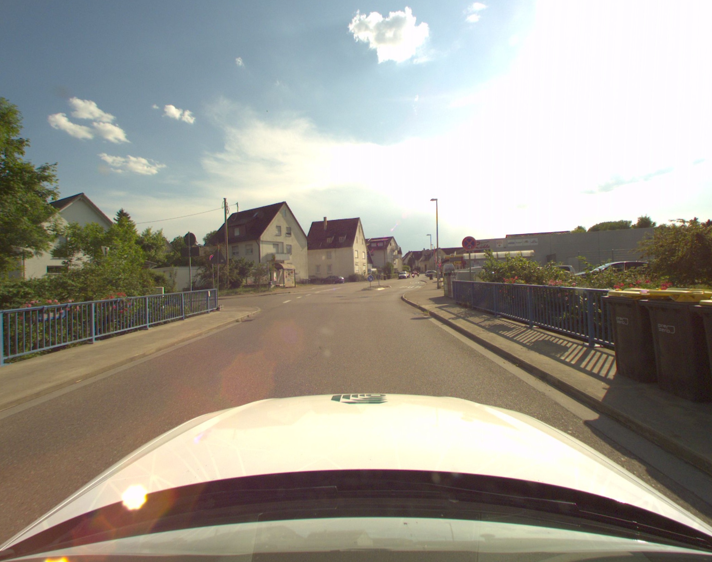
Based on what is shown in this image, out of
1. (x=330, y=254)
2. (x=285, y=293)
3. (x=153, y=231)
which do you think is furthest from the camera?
(x=330, y=254)

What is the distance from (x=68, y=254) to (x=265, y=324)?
104 ft

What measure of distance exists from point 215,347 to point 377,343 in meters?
3.53

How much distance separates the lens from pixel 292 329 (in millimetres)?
9120

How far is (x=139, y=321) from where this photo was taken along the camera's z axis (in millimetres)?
11441

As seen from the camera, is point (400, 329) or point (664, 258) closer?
point (400, 329)

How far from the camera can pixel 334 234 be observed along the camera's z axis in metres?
65.2

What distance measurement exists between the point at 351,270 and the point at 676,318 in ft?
196

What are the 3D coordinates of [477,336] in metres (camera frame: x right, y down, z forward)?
(2.63, 1.18, 7.31)

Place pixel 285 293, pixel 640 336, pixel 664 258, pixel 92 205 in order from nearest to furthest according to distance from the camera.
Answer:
1. pixel 640 336
2. pixel 664 258
3. pixel 285 293
4. pixel 92 205

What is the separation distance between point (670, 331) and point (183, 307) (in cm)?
1304

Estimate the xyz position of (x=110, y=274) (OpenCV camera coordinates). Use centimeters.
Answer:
(-997, -28, 1345)

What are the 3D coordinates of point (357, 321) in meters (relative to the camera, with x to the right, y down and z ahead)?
(0.04, 1.20, 10.14)

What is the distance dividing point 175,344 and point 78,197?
33.6 meters

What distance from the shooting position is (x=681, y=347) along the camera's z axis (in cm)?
351

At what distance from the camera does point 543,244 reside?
3506cm

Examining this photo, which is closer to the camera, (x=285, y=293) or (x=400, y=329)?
(x=400, y=329)

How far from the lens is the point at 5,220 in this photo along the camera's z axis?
12089 mm

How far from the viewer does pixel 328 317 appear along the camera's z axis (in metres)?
11.5

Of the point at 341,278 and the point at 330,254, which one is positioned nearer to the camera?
the point at 341,278

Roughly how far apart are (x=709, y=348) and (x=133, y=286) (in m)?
14.8

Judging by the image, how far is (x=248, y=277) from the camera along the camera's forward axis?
3538 cm

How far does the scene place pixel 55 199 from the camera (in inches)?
560
